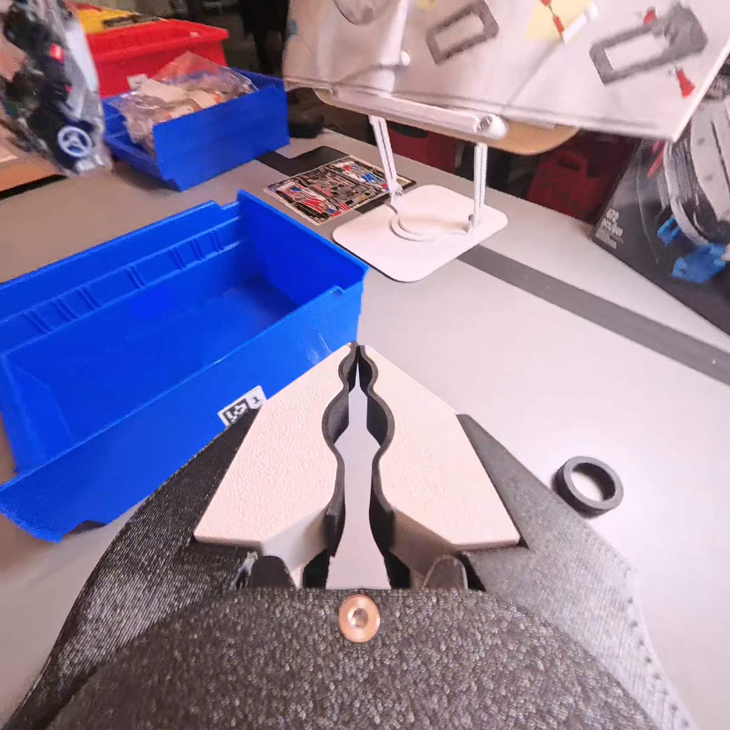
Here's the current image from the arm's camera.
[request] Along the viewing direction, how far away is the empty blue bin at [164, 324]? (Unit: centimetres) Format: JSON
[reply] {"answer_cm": 40.1}
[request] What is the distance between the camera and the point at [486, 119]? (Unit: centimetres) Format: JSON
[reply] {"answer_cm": 32.1}
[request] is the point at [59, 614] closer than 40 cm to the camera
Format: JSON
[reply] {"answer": true}
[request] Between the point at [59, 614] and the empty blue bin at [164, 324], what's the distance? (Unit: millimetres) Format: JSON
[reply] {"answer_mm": 281}
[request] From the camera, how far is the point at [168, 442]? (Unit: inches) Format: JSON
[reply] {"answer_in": 9.8}
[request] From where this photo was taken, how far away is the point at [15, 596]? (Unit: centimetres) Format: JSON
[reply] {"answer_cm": 23.4}
